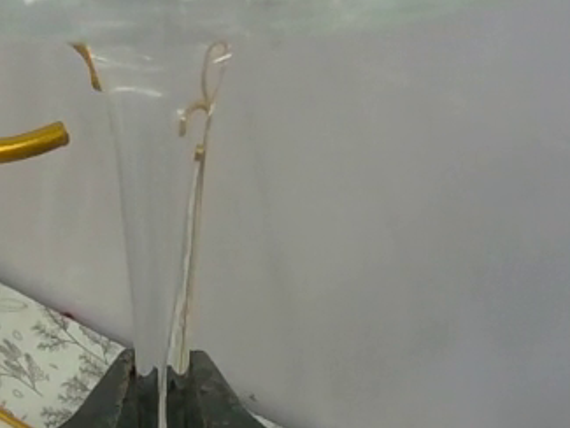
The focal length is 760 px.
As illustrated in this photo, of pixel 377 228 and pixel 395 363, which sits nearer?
pixel 377 228

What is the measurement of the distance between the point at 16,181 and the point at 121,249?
64 millimetres

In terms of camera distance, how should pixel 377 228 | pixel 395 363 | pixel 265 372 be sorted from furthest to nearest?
pixel 265 372, pixel 395 363, pixel 377 228

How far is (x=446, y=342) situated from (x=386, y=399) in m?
0.071

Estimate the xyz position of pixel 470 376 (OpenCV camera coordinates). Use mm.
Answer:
(86, 77, 368)

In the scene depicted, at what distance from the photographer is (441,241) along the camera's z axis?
30.5 cm

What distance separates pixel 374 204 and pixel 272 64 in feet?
0.235

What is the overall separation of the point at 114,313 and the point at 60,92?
170 millimetres

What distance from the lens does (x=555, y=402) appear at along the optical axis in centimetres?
36.1

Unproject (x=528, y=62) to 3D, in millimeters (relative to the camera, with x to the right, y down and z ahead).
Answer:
(69, -43, 237)

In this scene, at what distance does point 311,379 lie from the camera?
1.382ft

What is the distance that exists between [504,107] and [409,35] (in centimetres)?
3.8

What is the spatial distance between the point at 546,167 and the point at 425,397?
0.564 ft

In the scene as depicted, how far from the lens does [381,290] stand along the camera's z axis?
34.1 cm

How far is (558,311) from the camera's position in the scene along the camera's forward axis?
12.36 inches

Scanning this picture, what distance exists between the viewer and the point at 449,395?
1.265 ft

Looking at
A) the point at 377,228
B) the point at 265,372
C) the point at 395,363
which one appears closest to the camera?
the point at 377,228

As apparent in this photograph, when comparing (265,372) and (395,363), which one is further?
(265,372)

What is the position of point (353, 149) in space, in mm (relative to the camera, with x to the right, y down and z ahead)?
(23, -23, 283)

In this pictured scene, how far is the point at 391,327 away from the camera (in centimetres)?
35.9

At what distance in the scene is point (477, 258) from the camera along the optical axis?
307mm

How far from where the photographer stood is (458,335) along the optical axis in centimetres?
34.7
